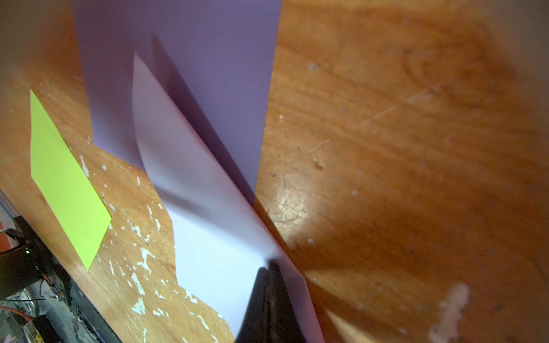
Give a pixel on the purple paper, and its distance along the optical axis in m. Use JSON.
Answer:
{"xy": [192, 74], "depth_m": 0.091}

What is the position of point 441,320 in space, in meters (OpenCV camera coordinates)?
(0.061, 0.050, 0.067)

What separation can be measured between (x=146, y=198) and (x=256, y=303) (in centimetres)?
11.1

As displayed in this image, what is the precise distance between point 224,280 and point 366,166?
0.335 ft

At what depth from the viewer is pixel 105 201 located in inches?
6.82

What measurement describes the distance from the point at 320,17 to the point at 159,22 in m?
0.079

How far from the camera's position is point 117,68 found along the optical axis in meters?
0.118

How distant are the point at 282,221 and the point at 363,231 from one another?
34 mm

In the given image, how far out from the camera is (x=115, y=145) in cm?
14.1

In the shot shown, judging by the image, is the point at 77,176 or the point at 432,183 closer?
the point at 432,183

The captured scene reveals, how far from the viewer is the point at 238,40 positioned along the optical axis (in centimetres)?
7.7

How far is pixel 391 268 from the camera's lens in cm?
7.1

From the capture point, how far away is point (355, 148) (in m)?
0.067

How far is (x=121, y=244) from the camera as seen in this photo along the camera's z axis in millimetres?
181

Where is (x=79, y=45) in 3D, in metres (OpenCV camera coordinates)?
(-0.129, -0.078, 0.131)

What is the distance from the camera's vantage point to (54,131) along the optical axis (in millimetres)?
190

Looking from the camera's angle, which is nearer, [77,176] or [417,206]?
[417,206]
